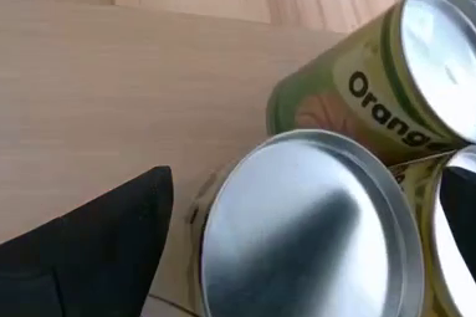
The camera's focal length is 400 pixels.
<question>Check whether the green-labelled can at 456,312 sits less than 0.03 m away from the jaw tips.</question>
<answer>no</answer>
